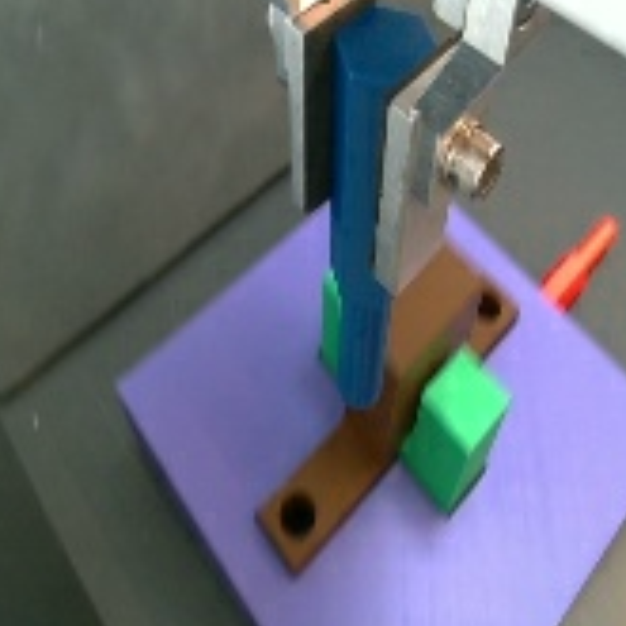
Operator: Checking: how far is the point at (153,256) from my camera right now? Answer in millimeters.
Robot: 437
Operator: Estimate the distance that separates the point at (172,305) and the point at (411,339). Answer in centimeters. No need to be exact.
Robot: 23
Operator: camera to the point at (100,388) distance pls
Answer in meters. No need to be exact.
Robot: 0.40
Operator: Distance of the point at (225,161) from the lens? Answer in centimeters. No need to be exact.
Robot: 46
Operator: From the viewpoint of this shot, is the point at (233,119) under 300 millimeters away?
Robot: no
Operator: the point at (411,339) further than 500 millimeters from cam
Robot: no
